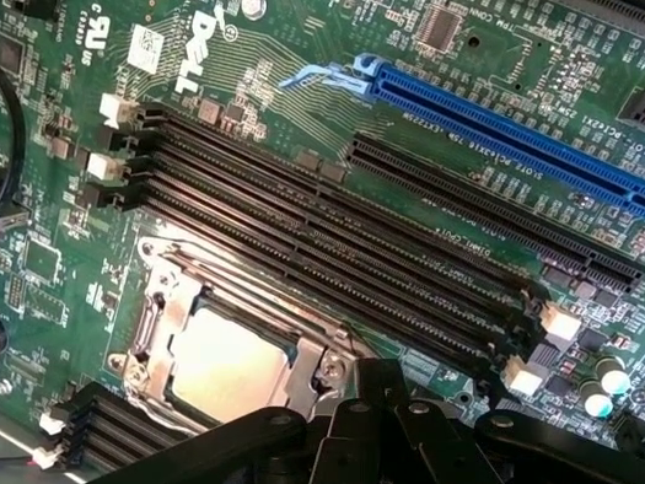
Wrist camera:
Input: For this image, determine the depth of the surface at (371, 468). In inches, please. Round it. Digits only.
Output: 3
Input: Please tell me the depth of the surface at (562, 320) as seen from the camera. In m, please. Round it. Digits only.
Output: 0.13
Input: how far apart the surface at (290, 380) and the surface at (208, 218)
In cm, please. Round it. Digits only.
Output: 7
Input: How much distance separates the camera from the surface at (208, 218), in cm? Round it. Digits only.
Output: 17
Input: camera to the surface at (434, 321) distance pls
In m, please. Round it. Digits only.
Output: 0.15
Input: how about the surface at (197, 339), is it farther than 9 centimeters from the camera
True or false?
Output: true
